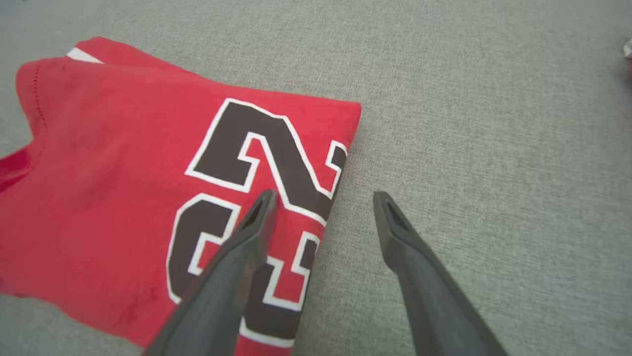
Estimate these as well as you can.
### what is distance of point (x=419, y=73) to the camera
Close to 170 mm.

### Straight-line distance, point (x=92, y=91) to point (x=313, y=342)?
Roughly 168 mm.

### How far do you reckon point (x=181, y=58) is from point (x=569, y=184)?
That's roughly 288 mm.

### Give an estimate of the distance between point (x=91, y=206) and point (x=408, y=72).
Looks like 202 mm.

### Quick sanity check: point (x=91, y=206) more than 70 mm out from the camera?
Yes

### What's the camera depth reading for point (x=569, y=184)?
It's 127 mm away.

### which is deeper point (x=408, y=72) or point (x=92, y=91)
Point (x=408, y=72), by depth.

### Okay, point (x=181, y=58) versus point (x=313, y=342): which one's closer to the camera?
The nearer one is point (x=313, y=342).

